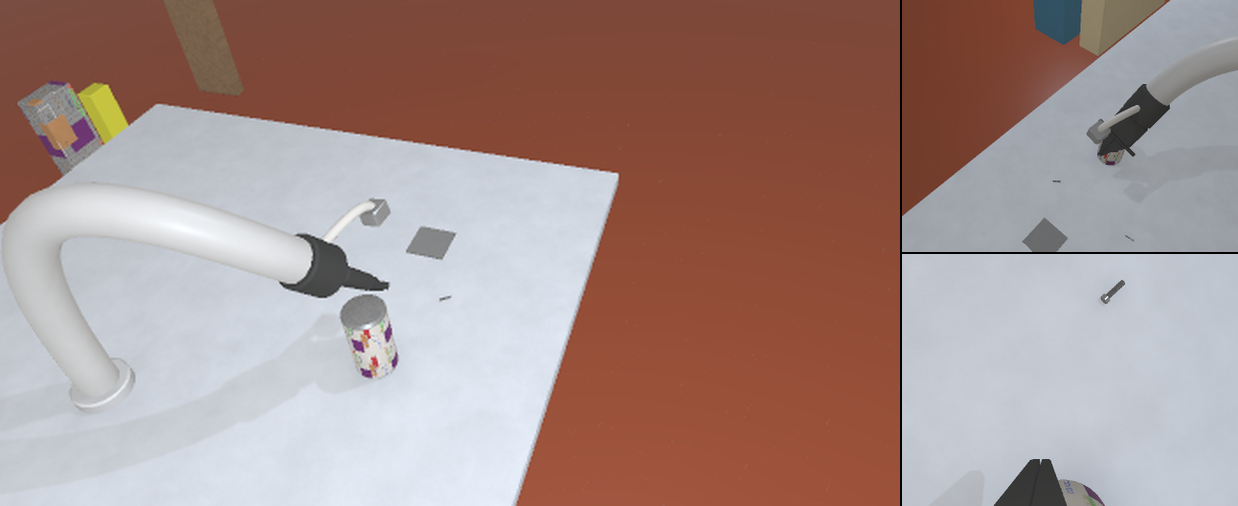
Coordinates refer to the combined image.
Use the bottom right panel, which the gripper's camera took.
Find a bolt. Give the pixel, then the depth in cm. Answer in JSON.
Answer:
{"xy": [1112, 293], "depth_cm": 20.4}

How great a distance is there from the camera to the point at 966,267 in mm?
197

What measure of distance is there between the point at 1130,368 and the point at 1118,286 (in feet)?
0.18

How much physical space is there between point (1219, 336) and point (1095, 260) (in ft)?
0.35

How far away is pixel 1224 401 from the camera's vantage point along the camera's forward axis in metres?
0.22

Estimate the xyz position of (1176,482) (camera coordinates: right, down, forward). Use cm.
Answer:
(7.5, 7.2, 21.5)

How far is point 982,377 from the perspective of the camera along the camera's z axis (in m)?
0.20

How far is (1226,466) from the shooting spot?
0.722 feet

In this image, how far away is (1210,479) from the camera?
21.9 centimetres

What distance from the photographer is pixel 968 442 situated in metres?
0.20

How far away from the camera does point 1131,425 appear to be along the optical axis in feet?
0.69

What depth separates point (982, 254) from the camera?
198 mm

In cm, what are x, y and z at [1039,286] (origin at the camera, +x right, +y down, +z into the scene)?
(-1.9, -6.1, 20.3)
